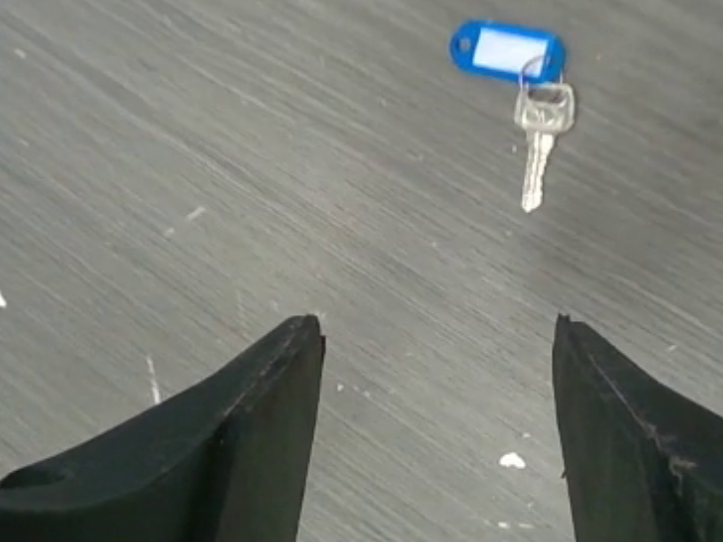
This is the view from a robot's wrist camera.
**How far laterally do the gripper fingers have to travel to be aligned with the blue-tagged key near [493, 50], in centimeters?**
right: 2.2 cm

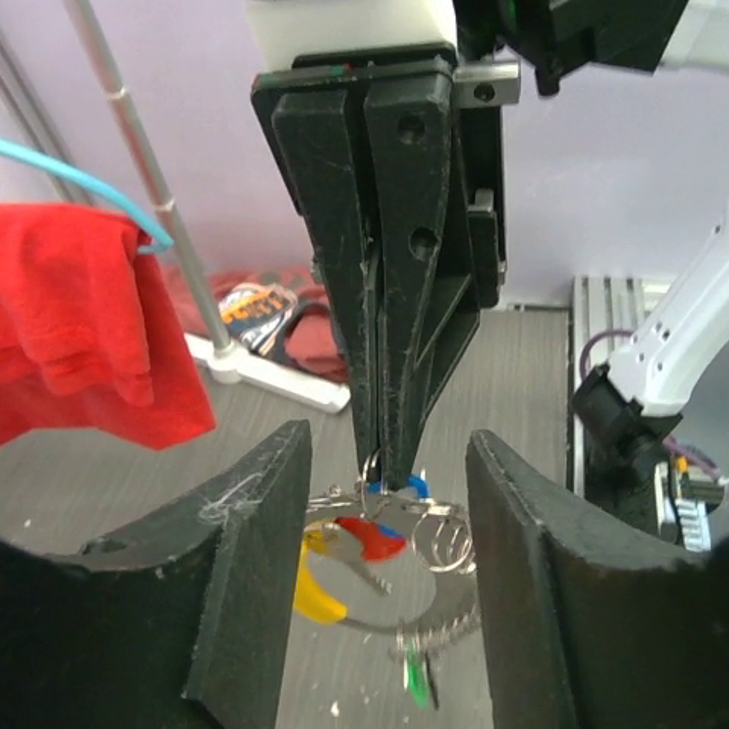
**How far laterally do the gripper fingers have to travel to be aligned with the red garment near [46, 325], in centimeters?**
left: 24.3 cm

